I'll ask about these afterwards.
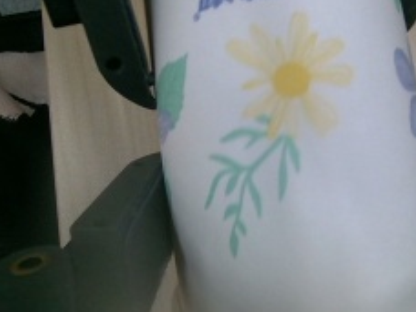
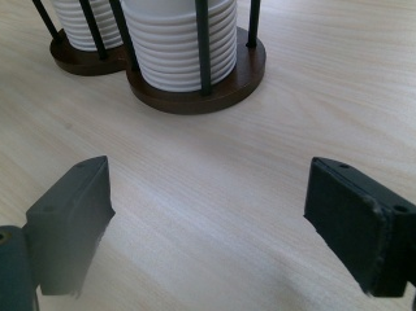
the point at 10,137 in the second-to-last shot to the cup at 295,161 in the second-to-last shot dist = 8.6 inches
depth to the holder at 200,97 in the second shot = 7.4 inches
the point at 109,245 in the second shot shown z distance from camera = 5.6 inches
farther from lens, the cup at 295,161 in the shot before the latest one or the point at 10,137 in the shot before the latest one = The point at 10,137 in the shot before the latest one
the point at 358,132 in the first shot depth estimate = 2.2 inches
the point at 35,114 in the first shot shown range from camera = 9.9 inches
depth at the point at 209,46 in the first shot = 2.4 inches
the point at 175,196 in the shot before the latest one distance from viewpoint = 2.7 inches
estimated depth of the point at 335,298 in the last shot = 4.8 inches
